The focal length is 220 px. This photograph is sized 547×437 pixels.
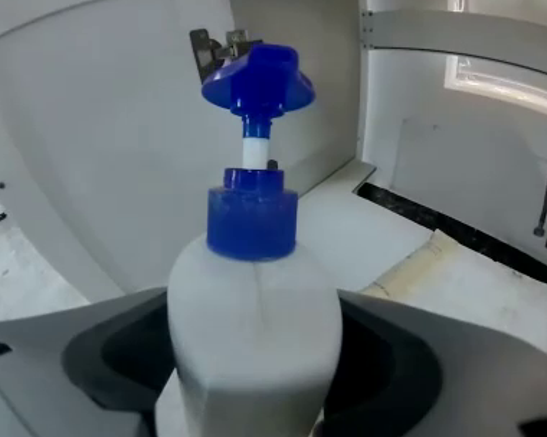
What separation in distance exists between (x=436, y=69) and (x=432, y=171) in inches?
10.32

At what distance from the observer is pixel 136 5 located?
0.373ft

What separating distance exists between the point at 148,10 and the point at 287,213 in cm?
22.7

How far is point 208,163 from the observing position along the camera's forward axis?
0.259 metres

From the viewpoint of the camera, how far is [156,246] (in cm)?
27.2

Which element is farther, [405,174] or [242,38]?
[405,174]

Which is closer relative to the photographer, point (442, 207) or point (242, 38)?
point (242, 38)

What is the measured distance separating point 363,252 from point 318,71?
1.098 ft

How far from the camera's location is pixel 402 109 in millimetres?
477

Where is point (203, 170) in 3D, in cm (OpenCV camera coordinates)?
(-8.8, -6.0, 26.1)

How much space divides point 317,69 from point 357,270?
0.356 metres

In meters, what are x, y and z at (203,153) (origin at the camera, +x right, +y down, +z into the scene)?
(-0.085, -0.079, 0.248)

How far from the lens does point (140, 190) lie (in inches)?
8.61

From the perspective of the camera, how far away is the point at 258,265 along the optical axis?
6.7 cm

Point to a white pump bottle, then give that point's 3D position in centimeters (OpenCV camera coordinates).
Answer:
[254, 306], at (-0.5, 2.5, 6.1)

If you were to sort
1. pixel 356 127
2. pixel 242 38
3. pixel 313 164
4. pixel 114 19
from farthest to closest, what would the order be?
pixel 356 127, pixel 313 164, pixel 242 38, pixel 114 19

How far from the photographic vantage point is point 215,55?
188 mm

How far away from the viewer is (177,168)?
23.7cm
